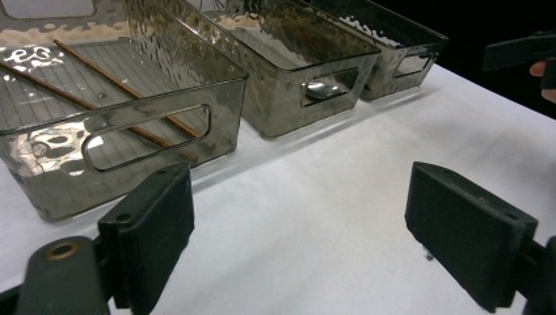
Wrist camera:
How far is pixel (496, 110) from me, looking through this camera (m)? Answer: 0.451 meters
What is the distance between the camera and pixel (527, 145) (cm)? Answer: 38.7 centimeters
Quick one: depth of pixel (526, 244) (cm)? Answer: 6.3 centimeters
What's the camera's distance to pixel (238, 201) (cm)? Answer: 22.1 centimeters
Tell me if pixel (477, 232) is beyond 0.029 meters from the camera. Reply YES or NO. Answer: YES
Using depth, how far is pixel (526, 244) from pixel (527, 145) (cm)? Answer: 43.6 centimeters
